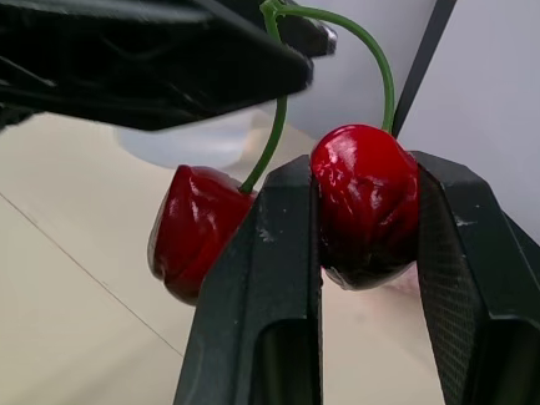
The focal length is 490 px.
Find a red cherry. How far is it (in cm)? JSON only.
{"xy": [366, 176], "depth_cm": 8.5}
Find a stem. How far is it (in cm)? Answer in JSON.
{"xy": [270, 8], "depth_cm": 11.1}
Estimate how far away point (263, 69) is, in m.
0.089
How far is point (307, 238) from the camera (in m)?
0.066
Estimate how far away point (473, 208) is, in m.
0.071
